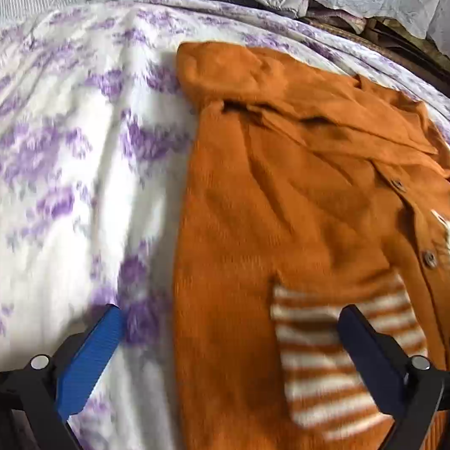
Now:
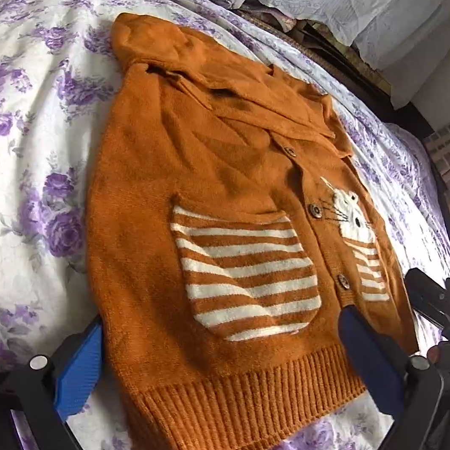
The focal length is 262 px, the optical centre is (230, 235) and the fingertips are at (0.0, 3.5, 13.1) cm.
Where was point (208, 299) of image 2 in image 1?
[307, 394]
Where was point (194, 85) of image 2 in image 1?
[281, 117]
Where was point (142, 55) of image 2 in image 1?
[215, 90]
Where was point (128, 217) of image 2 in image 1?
[221, 310]
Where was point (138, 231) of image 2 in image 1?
[232, 327]
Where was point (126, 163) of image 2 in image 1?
[215, 238]
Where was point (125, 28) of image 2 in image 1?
[190, 59]
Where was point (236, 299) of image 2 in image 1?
[337, 390]
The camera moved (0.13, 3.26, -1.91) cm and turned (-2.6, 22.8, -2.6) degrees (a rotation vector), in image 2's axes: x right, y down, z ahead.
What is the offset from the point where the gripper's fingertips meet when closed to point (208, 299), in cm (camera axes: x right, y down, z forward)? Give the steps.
Match in image 1: (307, 394)
Lens distortion: too large to triangulate
Depth by eye ≈ 11.6 cm
Right of the camera = (x − centre x) × depth / focal length = (208 − 230) × 11.6 / 262 = -1.0 cm
Down from the camera = (y − centre y) × depth / focal length = (299 − 235) × 11.6 / 262 = 2.8 cm
Offset = (right, down, depth) − fingertips = (-1.0, 2.8, 11.6) − (0.0, 3.5, 13.1) = (-1.0, -0.7, -1.5) cm
Between the fingers? yes
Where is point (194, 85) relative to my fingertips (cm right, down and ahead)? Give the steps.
Match in image 1: (281, 117)
Lens distortion: too large to triangulate
Depth by eye ≈ 19.2 cm
Right of the camera ≈ -3.0 cm
Down from the camera ≈ -12.6 cm
Offset = (right, down, depth) − fingertips = (-3.0, -12.6, 19.2) − (0.0, 3.5, 13.1) = (-3.0, -16.1, 6.1) cm
Between the fingers? no
